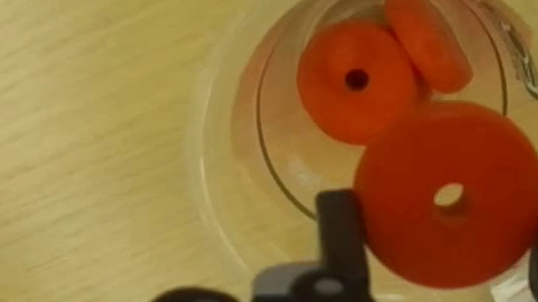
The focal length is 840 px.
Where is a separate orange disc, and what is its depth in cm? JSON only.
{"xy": [449, 171], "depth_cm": 16.0}
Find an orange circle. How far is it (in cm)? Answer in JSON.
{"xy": [413, 16], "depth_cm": 25.7}
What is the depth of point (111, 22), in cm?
28.9
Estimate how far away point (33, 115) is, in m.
0.300
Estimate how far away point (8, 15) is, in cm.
29.0
